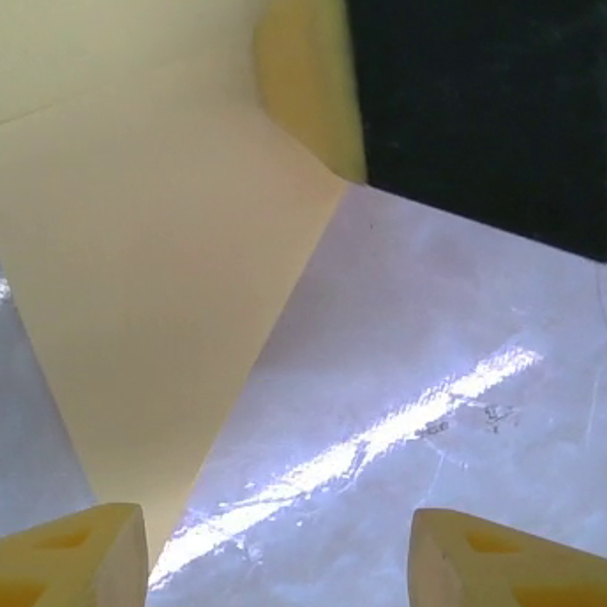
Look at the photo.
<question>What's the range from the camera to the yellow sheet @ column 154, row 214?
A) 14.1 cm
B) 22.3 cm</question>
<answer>A) 14.1 cm</answer>
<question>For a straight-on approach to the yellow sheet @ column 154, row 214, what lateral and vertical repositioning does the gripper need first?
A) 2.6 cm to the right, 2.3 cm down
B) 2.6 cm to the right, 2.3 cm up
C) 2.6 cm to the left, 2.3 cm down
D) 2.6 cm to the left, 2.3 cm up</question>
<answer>D) 2.6 cm to the left, 2.3 cm up</answer>
